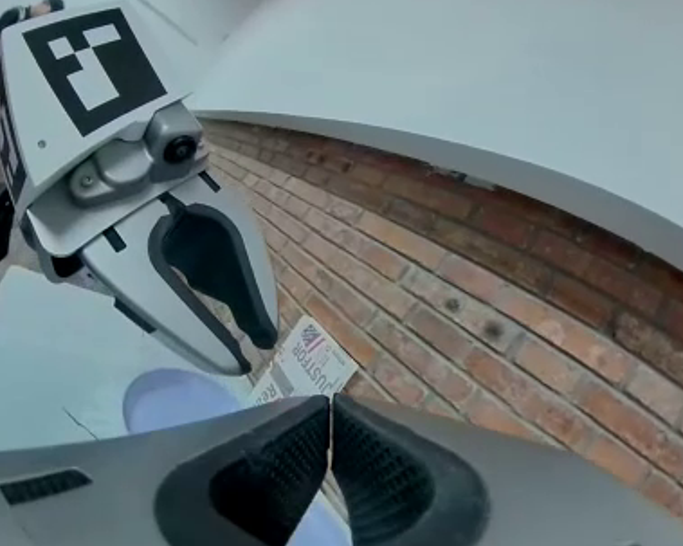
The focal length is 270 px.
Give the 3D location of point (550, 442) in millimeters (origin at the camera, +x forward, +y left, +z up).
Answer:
(356, -349, -285)

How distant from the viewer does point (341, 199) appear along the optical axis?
30.89 inches

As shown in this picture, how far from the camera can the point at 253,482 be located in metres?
0.070

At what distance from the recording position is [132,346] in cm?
54.1

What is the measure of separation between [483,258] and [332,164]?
56.6 cm

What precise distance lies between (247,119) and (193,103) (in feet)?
3.781

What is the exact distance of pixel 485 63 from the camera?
1.522ft

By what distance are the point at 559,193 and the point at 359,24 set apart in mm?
960

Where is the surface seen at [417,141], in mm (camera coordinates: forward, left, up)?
(541, -164, 281)

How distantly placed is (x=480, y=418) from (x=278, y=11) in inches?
102.17

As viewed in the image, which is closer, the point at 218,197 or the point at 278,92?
the point at 218,197

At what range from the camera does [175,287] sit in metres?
0.123

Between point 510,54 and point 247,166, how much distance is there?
1.118m

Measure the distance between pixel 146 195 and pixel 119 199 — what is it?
0.047ft

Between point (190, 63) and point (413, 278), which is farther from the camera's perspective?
point (190, 63)

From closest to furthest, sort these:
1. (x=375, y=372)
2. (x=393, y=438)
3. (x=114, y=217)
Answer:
(x=393, y=438) < (x=114, y=217) < (x=375, y=372)

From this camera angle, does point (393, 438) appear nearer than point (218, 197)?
Yes

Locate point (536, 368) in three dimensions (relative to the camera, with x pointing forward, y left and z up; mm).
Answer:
(406, -334, -166)

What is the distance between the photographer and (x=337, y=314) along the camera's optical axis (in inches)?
26.14

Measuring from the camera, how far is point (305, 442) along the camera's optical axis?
0.092 m

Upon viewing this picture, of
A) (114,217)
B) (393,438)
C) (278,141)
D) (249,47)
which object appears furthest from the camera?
(249,47)

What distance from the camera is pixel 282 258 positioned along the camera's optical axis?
0.848 m

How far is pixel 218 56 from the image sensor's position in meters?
2.048
